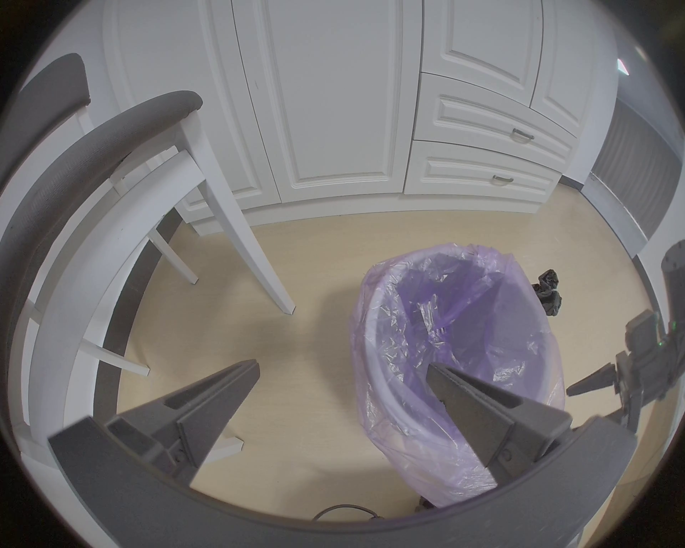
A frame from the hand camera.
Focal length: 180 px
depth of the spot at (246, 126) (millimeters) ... 353
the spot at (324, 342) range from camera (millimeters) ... 400
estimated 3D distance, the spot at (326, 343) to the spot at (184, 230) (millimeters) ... 836
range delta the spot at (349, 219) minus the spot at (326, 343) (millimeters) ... 231
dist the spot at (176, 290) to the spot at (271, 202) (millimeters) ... 450
